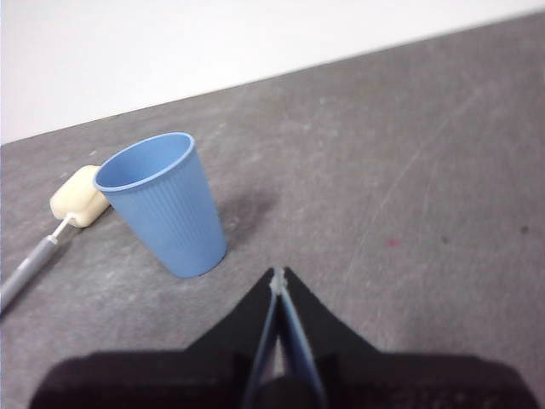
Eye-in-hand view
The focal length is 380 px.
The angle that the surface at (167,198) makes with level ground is 84°.
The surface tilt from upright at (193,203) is 7°.
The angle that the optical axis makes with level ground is 33°.
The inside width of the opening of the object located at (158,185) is 3.0 inches.
